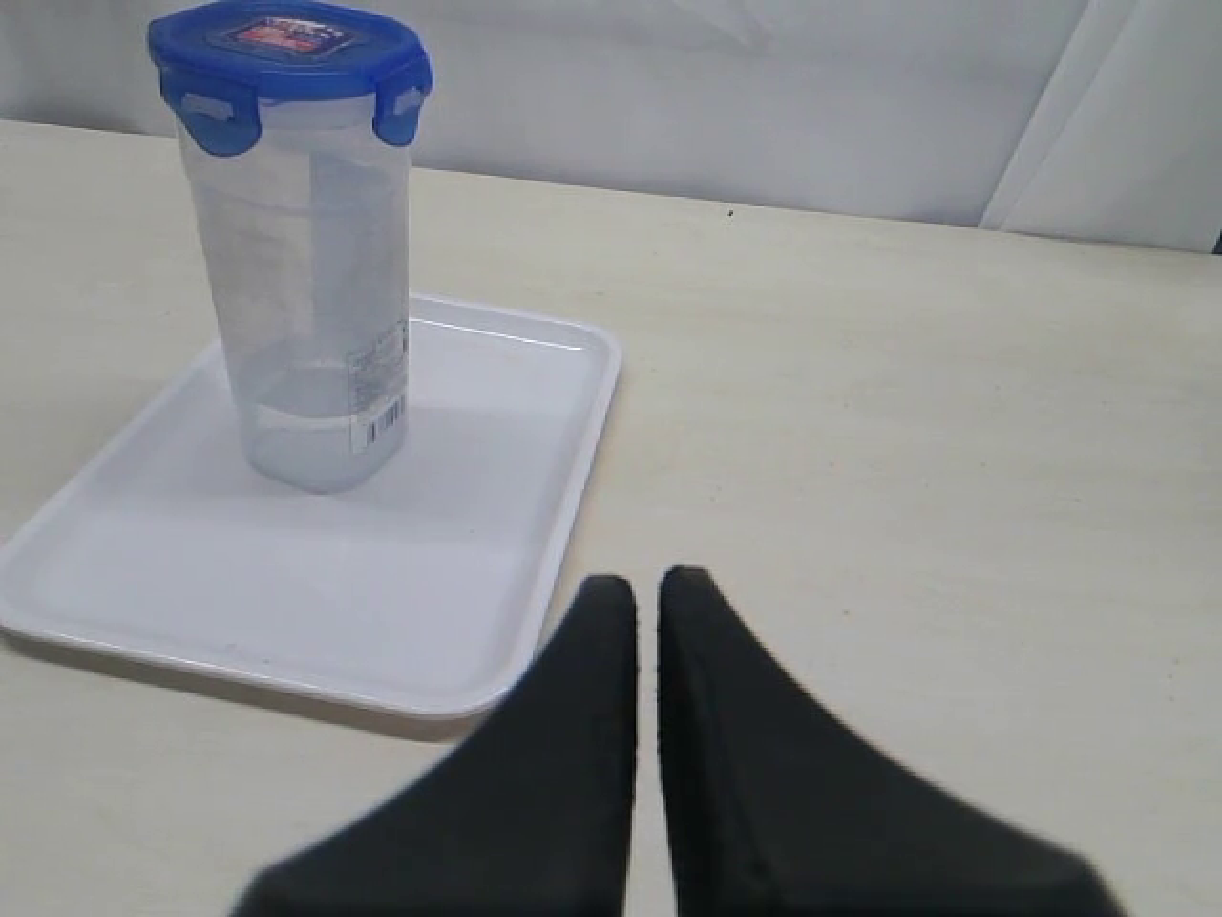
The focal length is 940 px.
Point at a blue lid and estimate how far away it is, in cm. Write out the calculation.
Location: (226, 56)
Edges: (161, 82), (428, 65)
Span in the image = sqrt((428 - 161)^2 + (82 - 65)^2) = 268 px
True span: about 8.0 cm
Depth = focal length * true span / span in the image = 940 * 8.0 / 268 = 28.1 cm
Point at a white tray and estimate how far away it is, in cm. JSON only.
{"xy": [396, 593], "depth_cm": 36.0}
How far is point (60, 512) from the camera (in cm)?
36.3
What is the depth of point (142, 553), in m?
0.361
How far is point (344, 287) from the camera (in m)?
0.335
